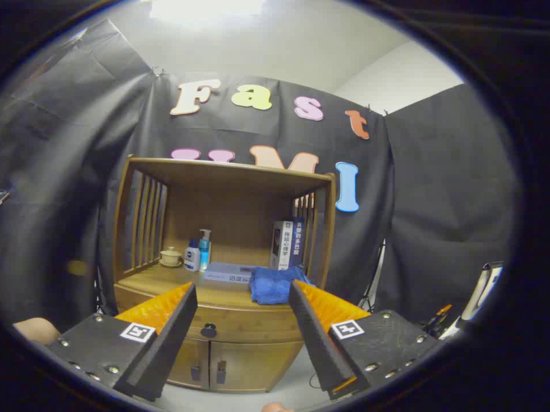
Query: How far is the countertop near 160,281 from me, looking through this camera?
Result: 0.425 meters
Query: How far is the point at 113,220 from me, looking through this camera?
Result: 0.618 meters
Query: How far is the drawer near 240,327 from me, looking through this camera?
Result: 0.354 meters
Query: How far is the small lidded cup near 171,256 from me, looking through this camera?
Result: 0.581 meters
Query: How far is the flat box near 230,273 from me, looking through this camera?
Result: 0.557 meters
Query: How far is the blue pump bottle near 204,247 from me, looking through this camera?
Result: 0.633 meters
